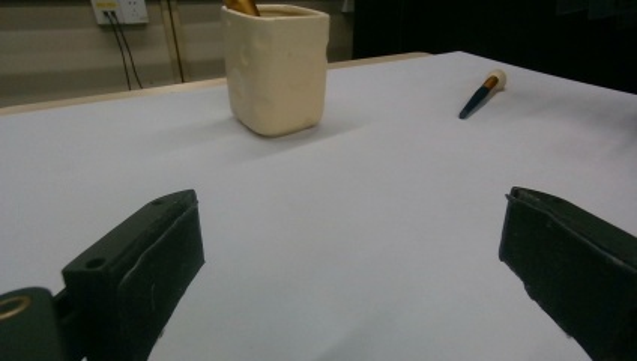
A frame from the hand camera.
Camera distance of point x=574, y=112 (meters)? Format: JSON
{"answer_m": 0.430}

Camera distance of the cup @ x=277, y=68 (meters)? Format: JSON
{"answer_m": 0.280}

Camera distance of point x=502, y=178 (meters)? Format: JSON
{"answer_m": 0.284}

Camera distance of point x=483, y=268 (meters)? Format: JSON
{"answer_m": 0.196}

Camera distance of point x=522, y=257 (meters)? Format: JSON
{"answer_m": 0.086}

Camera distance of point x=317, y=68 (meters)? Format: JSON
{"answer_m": 0.307}

